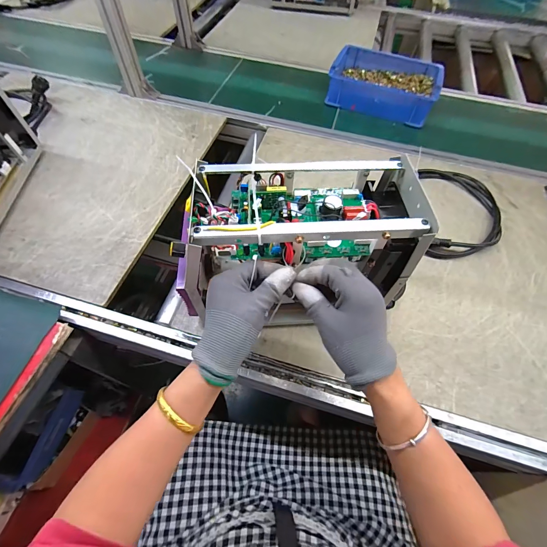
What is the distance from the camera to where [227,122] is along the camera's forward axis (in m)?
0.802

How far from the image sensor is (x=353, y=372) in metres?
0.299

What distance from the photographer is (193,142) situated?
74.7 centimetres

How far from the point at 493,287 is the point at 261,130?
0.668 metres

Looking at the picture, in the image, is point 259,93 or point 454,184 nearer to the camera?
point 454,184

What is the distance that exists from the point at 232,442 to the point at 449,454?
40.5 centimetres

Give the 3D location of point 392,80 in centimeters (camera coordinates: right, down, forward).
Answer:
(34.6, -56.2, 85.5)

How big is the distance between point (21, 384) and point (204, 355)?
1.077ft

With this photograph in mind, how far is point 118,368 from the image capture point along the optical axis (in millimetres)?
623

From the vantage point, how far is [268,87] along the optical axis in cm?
90.1

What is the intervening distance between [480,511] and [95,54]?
1930mm

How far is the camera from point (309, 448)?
23.37 inches

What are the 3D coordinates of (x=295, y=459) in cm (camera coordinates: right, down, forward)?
(4.3, 37.0, 58.4)

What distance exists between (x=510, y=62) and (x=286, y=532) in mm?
1582

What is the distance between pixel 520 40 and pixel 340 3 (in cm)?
74.6

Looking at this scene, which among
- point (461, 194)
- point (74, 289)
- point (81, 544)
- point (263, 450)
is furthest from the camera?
point (461, 194)

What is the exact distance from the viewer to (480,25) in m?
1.187

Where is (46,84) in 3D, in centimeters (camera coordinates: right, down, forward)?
(-59.7, -49.7, 77.2)

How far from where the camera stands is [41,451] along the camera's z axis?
617 millimetres

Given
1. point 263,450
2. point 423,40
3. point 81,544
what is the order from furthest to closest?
point 423,40 → point 263,450 → point 81,544

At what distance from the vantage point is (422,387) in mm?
462

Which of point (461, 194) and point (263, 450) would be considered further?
point (461, 194)

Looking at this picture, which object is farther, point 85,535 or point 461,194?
point 461,194
